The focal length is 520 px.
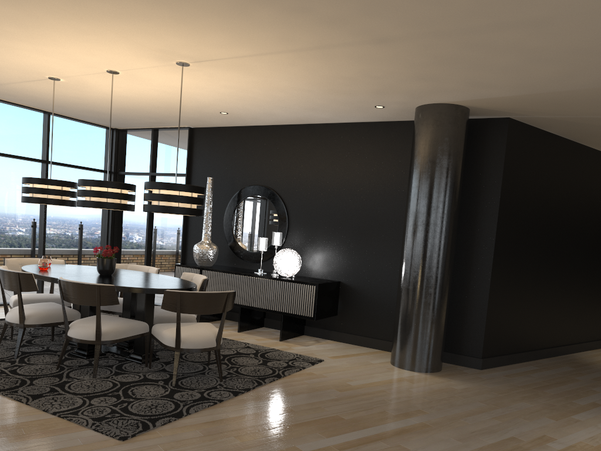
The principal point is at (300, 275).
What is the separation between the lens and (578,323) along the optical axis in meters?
7.08

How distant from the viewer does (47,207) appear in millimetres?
7536

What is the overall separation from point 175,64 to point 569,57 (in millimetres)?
3164

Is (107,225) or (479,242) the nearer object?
(479,242)

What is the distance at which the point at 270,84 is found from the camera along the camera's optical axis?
16.4 ft

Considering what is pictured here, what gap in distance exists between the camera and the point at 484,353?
18.8 feet

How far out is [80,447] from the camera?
305 cm

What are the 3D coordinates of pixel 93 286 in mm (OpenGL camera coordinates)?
(-1670, -90, -4182)

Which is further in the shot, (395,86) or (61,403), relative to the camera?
(395,86)

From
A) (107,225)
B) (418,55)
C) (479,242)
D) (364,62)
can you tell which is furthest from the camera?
(107,225)

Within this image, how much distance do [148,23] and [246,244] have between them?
12.5 ft

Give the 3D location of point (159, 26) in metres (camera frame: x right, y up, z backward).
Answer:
(-1.01, 1.78, -3.71)

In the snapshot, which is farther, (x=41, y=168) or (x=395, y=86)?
(x=41, y=168)

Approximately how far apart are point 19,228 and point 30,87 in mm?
2141

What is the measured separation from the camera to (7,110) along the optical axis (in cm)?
690

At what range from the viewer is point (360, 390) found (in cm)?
459

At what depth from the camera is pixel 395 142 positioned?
611 centimetres

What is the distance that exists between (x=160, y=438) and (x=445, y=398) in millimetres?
2527

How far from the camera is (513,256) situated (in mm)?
5870

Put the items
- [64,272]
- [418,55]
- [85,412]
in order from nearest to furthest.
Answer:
[85,412] < [418,55] < [64,272]

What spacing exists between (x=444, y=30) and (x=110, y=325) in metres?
3.42

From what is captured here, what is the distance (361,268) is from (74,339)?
11.2 ft

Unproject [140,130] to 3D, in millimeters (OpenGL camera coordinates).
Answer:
(-2516, 2272, -8151)
